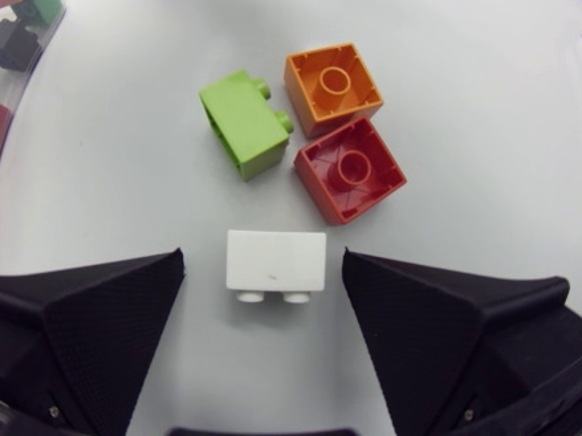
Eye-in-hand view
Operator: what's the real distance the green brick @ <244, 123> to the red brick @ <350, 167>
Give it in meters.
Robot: It comes to 0.046 meters.
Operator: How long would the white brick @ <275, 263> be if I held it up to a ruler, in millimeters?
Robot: Around 31 millimeters, longest side.
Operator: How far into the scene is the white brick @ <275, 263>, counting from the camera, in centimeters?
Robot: 9.2 centimeters from the camera.
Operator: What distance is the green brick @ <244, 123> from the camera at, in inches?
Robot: I'd estimate 3.9 inches.
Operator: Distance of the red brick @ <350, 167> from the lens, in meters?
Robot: It's roughly 0.115 meters from the lens.
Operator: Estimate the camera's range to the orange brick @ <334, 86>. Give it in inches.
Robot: 4.8 inches from the camera.
